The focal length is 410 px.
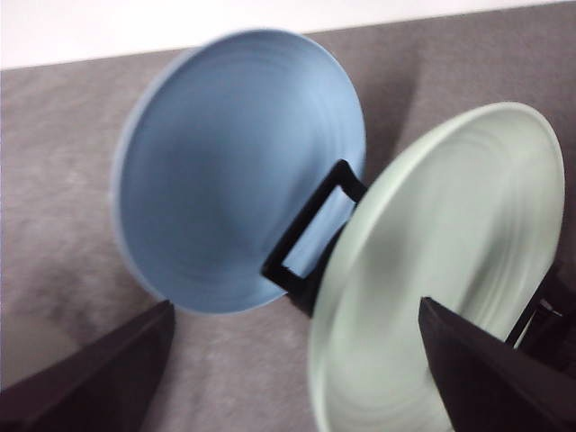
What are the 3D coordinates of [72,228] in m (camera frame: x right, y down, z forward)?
(-0.268, 0.016, 0.490)

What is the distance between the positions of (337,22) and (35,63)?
533 millimetres

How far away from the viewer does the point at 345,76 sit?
29.5cm

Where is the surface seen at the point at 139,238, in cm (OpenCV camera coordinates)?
(-9.4, 1.4, 24.5)

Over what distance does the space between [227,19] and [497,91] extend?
324 millimetres

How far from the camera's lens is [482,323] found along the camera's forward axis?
0.869ft

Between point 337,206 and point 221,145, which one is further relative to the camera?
point 337,206

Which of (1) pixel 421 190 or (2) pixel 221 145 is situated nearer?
(1) pixel 421 190

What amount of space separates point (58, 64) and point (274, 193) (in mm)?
543

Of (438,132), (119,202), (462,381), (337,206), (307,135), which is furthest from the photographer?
(337,206)

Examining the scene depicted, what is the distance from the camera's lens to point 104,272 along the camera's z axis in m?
0.444

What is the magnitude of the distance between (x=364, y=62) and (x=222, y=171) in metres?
0.236

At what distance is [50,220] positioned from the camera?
1.670ft

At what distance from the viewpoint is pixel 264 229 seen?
323mm

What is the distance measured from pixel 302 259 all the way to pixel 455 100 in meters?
0.206

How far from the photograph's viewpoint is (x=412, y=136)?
0.378 meters

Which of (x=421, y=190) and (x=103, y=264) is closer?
(x=421, y=190)

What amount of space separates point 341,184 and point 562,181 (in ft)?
0.472

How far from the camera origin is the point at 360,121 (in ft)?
1.057

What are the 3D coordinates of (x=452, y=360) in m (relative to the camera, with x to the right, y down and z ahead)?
(0.039, 0.037, 0.103)

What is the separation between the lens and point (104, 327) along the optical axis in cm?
41.4

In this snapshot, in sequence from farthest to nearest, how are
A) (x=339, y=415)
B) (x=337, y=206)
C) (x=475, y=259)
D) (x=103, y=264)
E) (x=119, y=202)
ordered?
(x=103, y=264)
(x=337, y=206)
(x=475, y=259)
(x=119, y=202)
(x=339, y=415)

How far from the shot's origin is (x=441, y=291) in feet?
0.805
